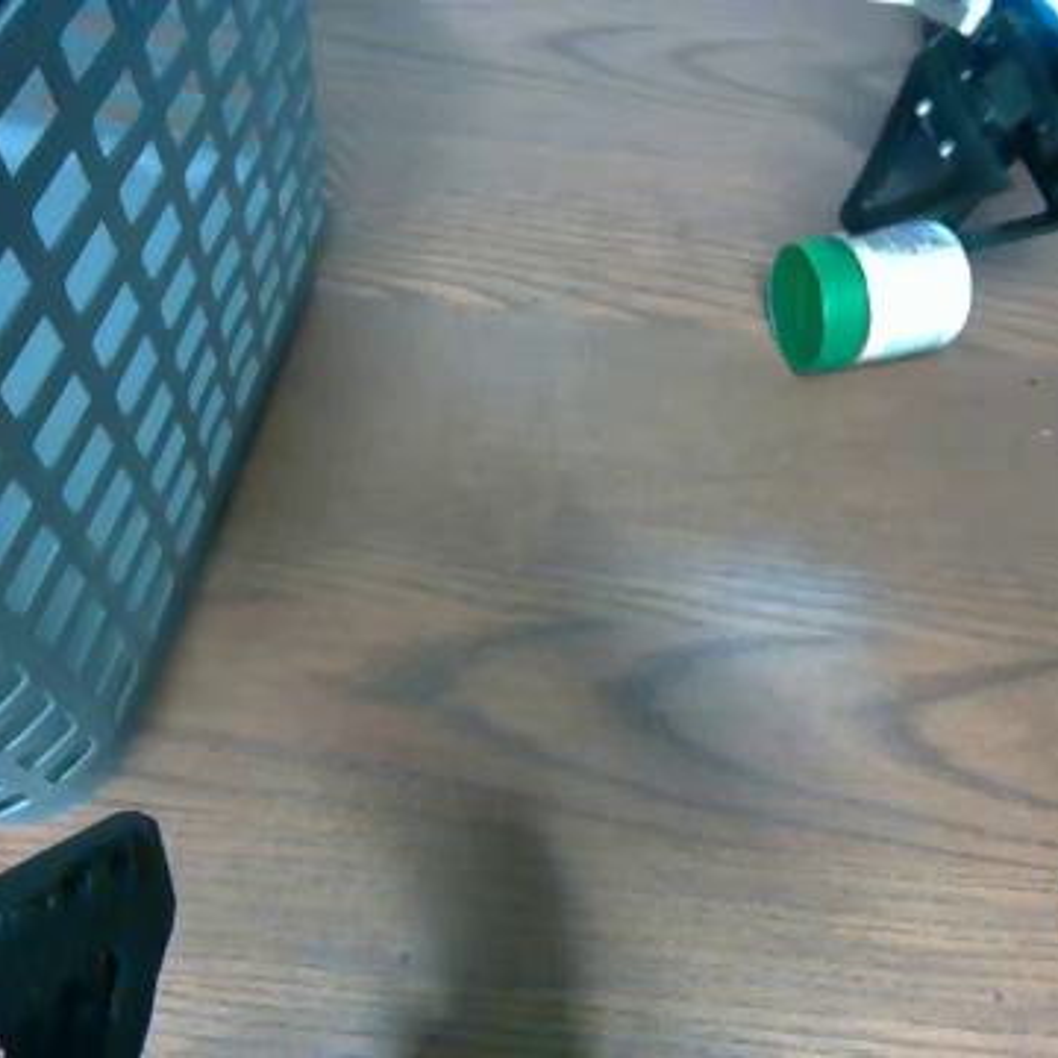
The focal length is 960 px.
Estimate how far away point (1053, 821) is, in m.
0.397
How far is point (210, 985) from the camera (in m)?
0.336
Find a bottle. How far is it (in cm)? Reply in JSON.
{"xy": [874, 292], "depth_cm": 45.4}
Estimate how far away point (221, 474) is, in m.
0.398
